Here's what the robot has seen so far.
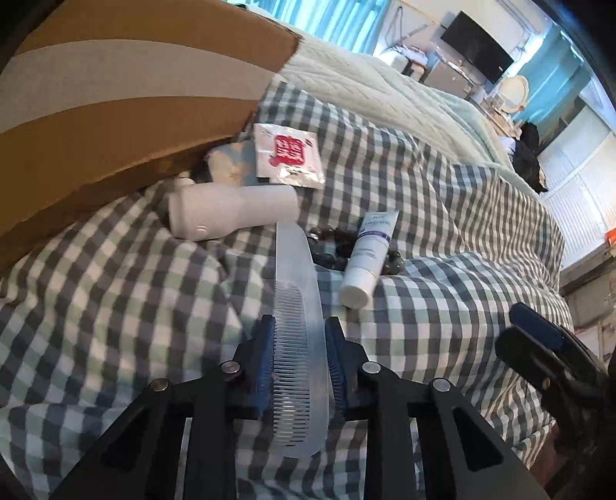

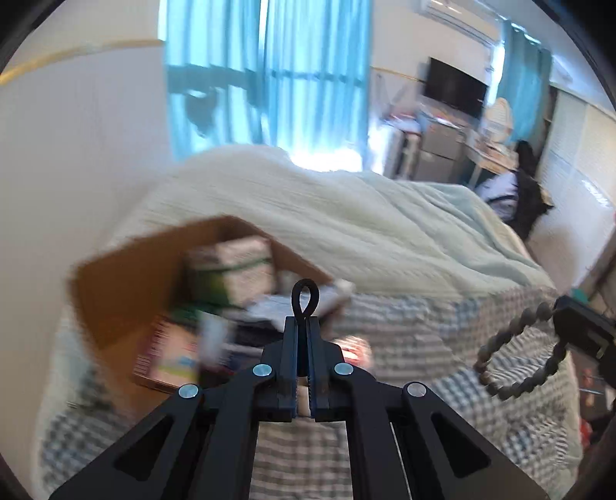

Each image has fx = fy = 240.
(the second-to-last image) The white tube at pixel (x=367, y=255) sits 6.0 inches from the camera.
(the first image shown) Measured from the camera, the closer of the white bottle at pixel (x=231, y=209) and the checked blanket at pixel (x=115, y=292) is the checked blanket.
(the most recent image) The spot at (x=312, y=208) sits 23.1 inches from the camera.
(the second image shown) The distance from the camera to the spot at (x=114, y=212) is 19.2 inches.
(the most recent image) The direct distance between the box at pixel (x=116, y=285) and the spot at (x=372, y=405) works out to 11.4 inches.
